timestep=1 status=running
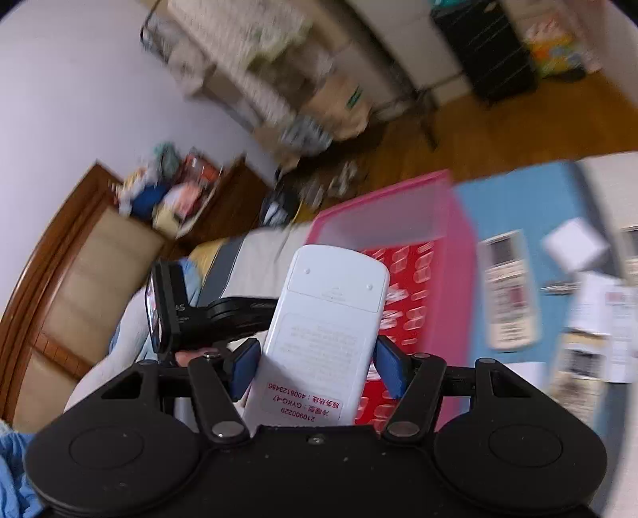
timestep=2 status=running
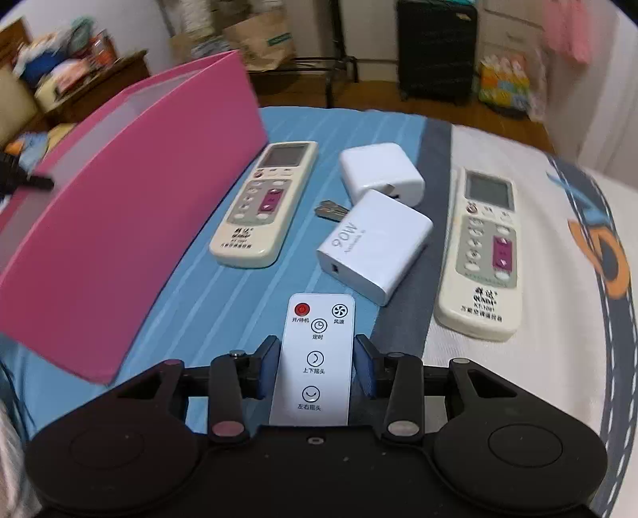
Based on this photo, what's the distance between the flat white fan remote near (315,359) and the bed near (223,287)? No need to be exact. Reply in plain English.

Looks like 4 inches.

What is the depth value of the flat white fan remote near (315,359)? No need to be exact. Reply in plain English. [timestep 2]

About 5 inches.

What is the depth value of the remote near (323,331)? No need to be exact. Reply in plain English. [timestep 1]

5 inches, roughly.

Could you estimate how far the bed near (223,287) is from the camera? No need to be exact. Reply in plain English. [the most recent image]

8 inches from the camera.

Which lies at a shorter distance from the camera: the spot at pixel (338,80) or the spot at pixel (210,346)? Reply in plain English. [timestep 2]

The spot at pixel (210,346) is closer to the camera.

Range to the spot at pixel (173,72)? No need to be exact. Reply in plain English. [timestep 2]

That's 9 inches.

